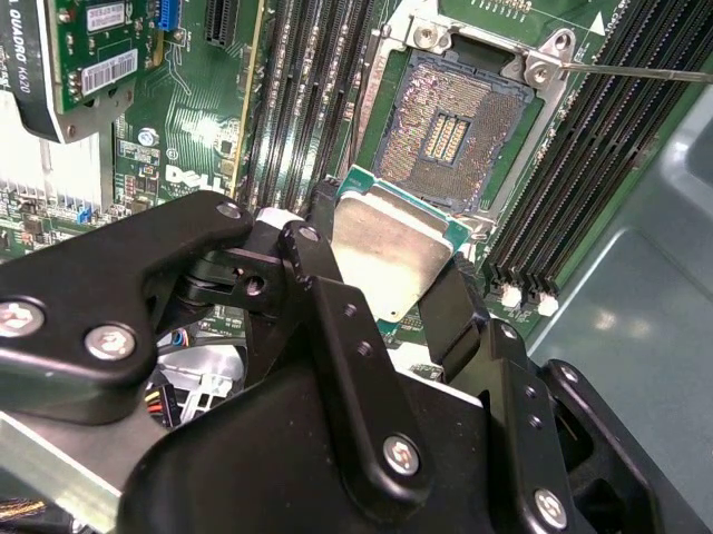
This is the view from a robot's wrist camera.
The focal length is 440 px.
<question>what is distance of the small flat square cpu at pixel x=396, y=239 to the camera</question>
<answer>14.3 centimeters.</answer>
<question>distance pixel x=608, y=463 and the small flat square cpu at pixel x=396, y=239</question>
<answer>8.2 centimeters.</answer>
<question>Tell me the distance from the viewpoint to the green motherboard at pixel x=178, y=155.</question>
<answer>19.2 centimeters.</answer>
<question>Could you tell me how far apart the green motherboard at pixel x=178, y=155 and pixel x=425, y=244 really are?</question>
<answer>11.8 centimeters.</answer>
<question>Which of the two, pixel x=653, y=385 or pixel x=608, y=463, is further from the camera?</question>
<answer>Pixel x=653, y=385.</answer>
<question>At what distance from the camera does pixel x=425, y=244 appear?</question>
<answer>14.4 centimeters.</answer>
